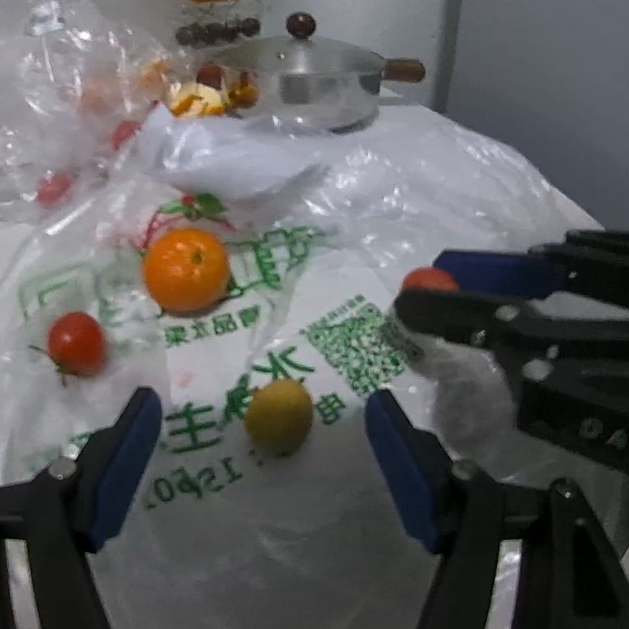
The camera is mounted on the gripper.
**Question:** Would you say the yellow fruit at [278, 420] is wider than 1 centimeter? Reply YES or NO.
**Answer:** YES.

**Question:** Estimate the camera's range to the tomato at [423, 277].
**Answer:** 0.141 meters.

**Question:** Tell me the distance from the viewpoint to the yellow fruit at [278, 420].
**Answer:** 0.125 meters.

